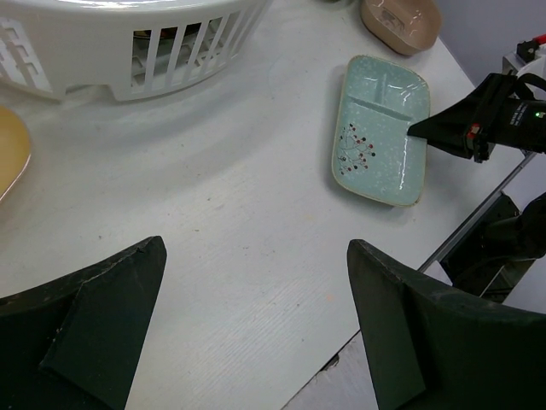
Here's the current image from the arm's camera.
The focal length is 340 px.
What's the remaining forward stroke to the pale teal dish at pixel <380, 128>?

about 310 millimetres

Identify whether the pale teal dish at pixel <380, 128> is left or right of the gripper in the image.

right

